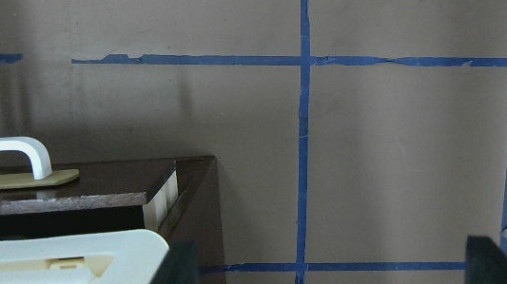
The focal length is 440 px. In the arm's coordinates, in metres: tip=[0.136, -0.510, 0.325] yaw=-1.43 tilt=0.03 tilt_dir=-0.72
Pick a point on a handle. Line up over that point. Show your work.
Handle: at (28, 145)
Going straight down, the gripper lands at: (299, 120)
Gap right in the picture ≈ -0.227 m
Gap up in the picture ≈ 0.002 m
Picture right, in the arm's axes = (cos(yaw), sin(yaw)) = (cos(-1.43), sin(-1.43)) = (0.140, -0.990)
Picture up, in the arm's axes = (-sin(yaw), cos(yaw)) = (0.990, 0.140)
Move = gap right × picture right + gap up × picture up = -0.227 × (0.140, -0.990) + 0.002 × (0.990, 0.140) = (-0.030, 0.225) m
Target = tip + move = (0.136, -0.510) + (-0.030, 0.225) = (0.106, -0.285) m
Length of the move = √((-0.030)² + 0.225²) = 0.227 m
Lined up to begin with (within 0.02 m)? 0.227 ≥ 0.02, so no
